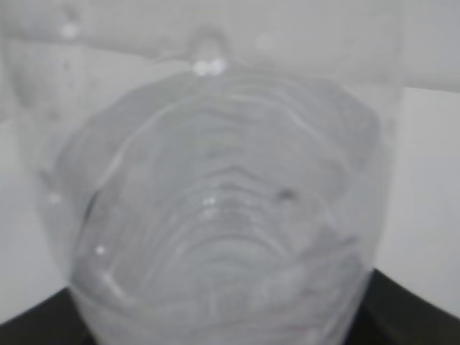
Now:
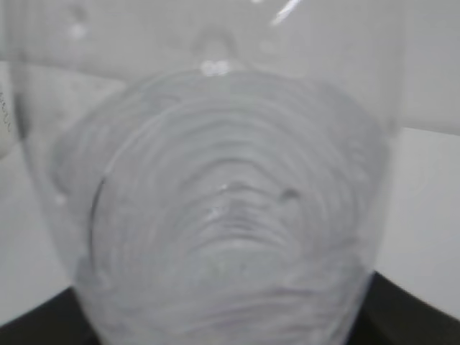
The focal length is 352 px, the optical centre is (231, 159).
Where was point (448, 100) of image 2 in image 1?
out of view
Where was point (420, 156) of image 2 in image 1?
out of view
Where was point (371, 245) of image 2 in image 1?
[434, 242]
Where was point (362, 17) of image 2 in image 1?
out of view
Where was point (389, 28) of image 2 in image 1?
out of view
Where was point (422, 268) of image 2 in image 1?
out of view
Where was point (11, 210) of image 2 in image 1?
out of view
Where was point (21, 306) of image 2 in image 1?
out of view
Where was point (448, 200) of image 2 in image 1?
out of view
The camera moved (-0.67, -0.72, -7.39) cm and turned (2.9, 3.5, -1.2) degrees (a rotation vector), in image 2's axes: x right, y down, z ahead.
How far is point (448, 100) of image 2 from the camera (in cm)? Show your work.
In image 1: out of view, so can't triangulate
Depth ≈ 41.9 cm
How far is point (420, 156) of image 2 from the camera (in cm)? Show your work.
In image 1: out of view, so can't triangulate
Depth ≈ 40.1 cm
